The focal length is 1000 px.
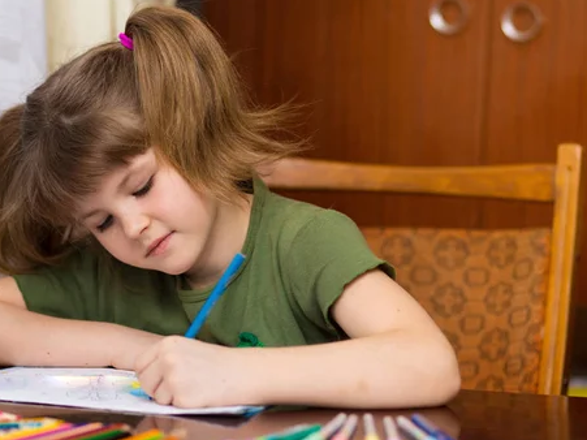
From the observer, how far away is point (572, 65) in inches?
112

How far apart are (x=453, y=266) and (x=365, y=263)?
0.40 meters

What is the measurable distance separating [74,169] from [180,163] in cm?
11

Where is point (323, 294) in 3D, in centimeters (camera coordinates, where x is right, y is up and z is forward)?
(3, -8, 103)

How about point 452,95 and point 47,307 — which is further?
point 452,95

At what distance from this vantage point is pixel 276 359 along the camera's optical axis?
33.4 inches

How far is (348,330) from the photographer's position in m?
1.01

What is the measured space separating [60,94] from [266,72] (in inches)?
76.9

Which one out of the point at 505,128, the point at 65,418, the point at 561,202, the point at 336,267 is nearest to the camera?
the point at 65,418

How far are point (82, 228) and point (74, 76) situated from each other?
0.64ft

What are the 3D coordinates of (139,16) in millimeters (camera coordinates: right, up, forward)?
(-178, 236, 1156)

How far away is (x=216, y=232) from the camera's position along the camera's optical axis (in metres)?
1.19

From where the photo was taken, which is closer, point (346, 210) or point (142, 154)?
point (142, 154)

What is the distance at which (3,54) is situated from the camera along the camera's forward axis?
1400 mm

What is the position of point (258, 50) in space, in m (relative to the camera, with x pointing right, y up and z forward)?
(-0.11, 0.51, 3.01)

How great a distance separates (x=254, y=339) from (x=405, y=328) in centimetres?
22

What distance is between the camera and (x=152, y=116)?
107 centimetres

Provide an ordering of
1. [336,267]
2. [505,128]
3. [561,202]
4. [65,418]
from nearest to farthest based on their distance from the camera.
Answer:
1. [65,418]
2. [336,267]
3. [561,202]
4. [505,128]

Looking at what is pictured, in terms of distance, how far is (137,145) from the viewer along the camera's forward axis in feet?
3.48

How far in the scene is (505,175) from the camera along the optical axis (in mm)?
1358

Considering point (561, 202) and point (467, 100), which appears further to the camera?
point (467, 100)

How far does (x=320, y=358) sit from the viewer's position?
33.6 inches

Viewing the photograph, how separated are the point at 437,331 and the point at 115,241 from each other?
0.37 meters
